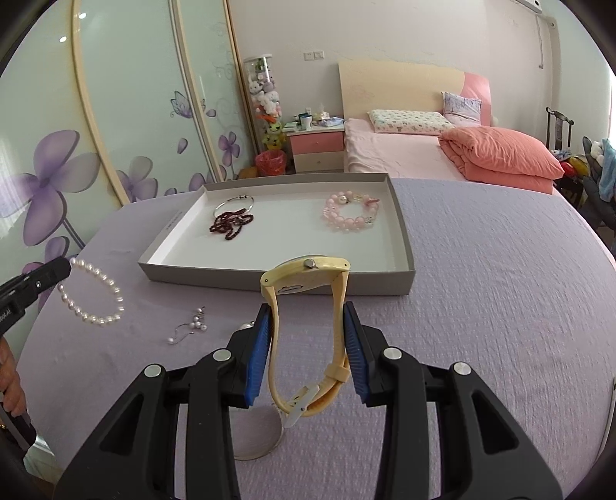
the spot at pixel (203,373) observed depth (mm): 62
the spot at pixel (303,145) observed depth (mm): 1856
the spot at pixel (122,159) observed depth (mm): 745
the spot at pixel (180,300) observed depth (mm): 248
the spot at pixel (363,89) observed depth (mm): 1689
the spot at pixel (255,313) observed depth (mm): 226
